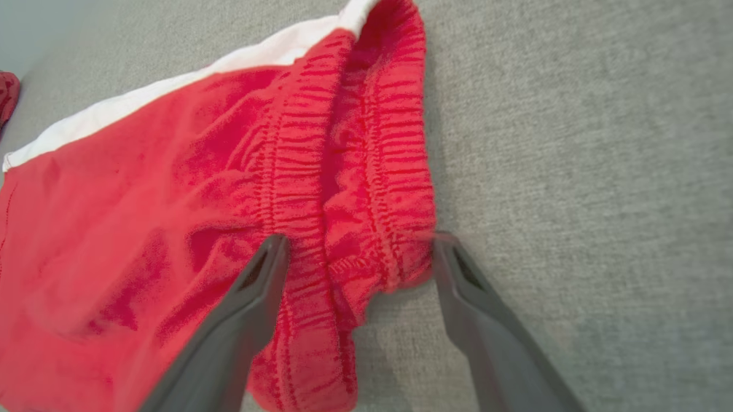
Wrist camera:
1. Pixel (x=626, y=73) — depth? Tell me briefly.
The distance from the camera to pixel (x=626, y=73) is 10 cm.
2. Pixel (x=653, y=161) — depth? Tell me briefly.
The distance from the camera to pixel (x=653, y=161) is 9 cm.
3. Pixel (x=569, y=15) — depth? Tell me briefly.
The distance from the camera to pixel (x=569, y=15) is 11 cm.
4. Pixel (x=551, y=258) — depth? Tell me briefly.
The distance from the camera to pixel (x=551, y=258) is 9 cm.
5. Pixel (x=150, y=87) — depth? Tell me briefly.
The distance from the camera to pixel (x=150, y=87) is 18 cm.
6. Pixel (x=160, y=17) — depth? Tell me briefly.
The distance from the camera to pixel (x=160, y=17) is 23 cm.
